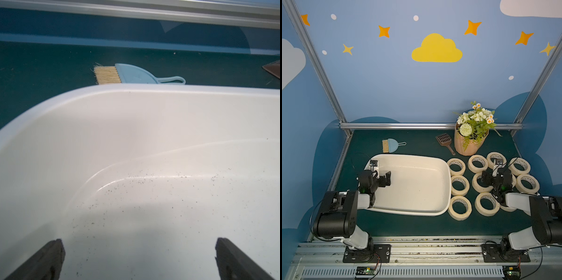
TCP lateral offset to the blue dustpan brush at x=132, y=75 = 1.5 centimetres left
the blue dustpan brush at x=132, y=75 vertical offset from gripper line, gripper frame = 6.9 centimetres up
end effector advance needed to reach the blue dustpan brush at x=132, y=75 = 22.5 centimetres
